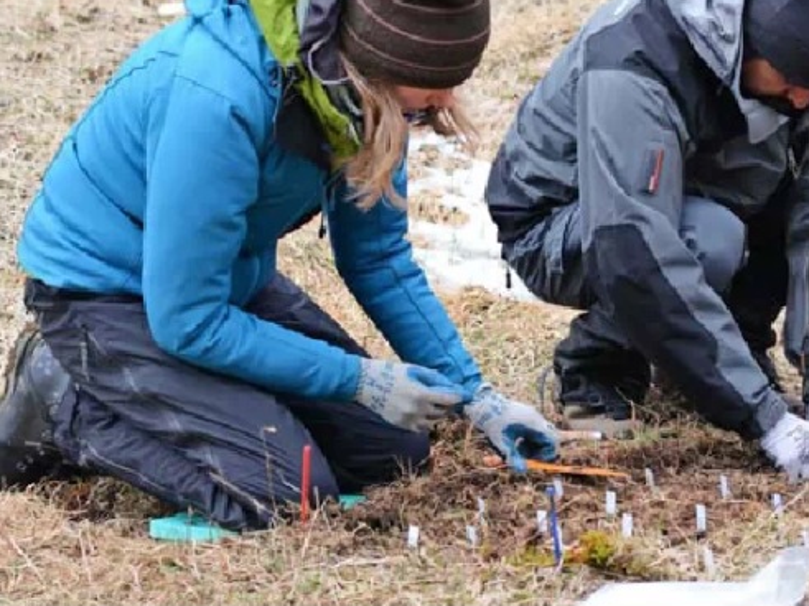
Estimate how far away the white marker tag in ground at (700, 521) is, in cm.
544.9
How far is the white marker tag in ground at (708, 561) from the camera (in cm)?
511.5
